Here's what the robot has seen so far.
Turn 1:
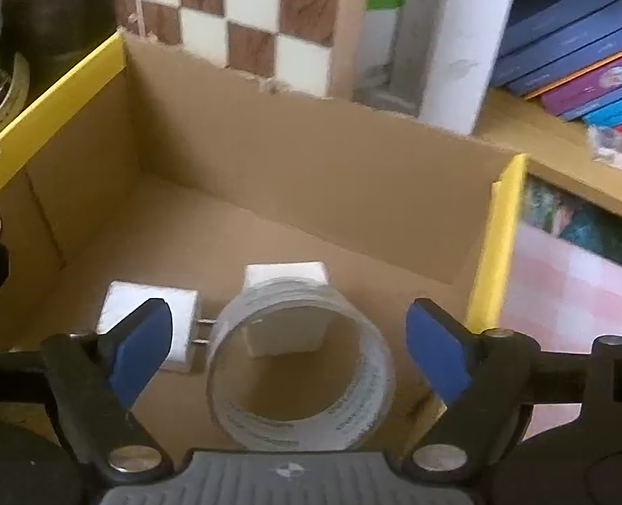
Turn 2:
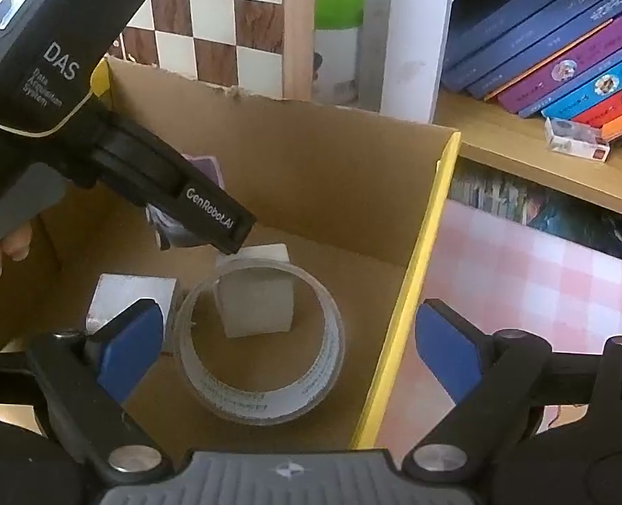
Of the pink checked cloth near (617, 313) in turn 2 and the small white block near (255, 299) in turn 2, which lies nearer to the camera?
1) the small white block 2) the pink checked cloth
1

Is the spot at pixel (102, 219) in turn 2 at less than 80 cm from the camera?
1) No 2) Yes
2

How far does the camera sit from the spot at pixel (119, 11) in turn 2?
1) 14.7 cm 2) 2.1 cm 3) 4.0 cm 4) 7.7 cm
1

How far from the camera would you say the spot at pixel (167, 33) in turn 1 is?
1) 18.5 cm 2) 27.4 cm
2

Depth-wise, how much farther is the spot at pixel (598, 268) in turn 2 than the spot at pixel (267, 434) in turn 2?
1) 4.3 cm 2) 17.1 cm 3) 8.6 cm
3

